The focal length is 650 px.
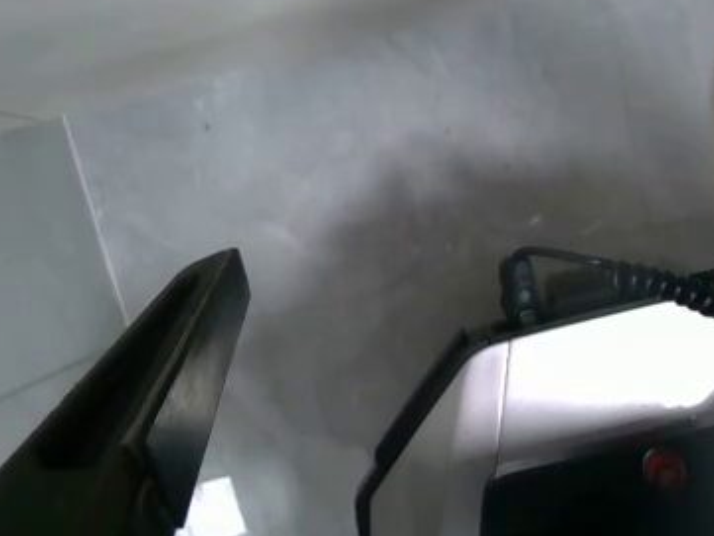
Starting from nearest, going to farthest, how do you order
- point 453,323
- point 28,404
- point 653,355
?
point 653,355
point 28,404
point 453,323

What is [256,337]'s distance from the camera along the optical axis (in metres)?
0.691

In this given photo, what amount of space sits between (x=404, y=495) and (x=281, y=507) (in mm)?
304

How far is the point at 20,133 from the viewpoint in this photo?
613 millimetres

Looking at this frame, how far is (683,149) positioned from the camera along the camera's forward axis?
24.52 inches

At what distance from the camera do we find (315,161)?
0.663m

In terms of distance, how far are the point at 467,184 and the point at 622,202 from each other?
0.160 m

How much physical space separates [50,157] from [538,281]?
1.555 ft

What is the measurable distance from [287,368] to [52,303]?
228 millimetres

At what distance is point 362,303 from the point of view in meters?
0.677

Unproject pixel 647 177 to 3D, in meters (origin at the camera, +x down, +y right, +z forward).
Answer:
(-0.094, 0.297, 0.631)

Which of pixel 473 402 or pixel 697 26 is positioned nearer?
pixel 473 402

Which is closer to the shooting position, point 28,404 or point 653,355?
point 653,355

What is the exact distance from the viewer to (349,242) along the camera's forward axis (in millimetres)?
670

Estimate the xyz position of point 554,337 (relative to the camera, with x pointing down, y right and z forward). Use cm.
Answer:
(4.6, 13.3, 41.9)

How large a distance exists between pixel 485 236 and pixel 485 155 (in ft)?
0.269

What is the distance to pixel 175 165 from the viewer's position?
676 mm

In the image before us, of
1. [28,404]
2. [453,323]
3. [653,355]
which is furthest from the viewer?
[453,323]

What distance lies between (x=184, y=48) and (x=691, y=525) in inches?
20.61

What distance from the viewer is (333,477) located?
0.710 metres

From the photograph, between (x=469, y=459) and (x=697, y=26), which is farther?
(x=697, y=26)

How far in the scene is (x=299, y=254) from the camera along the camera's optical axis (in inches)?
26.65

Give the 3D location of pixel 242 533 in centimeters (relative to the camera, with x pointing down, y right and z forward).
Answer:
(29.9, -12.8, 73.0)
